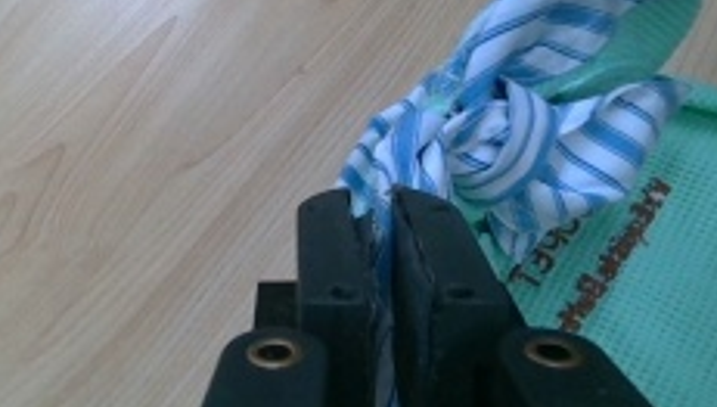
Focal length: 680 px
Roughly how much farther back than the point at (x=513, y=97) is the point at (x=305, y=45) in mm?
=> 129 millimeters
does the point at (x=91, y=287) exceed 90 millimeters in distance from the camera
=> yes
Find the depth of the point at (x=181, y=365). Measure in mm.
=> 207 millimeters
What distance separates the point at (x=644, y=318) from the camera in mm?
=> 203 millimeters
nearer the camera? the point at (x=479, y=141) or the point at (x=82, y=132)
=> the point at (x=479, y=141)
What's the distance between the point at (x=181, y=365) and the point at (x=305, y=45) in mm?
=> 131 millimeters
